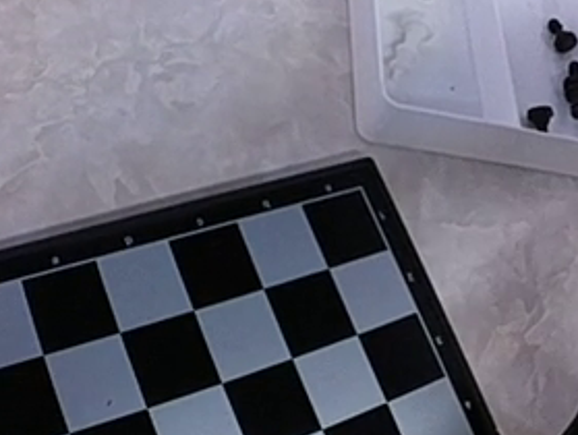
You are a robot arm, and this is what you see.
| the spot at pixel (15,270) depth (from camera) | 278 millimetres |
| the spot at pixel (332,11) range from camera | 406 millimetres |
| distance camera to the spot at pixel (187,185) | 335 millimetres |
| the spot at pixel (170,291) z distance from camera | 294 millimetres |
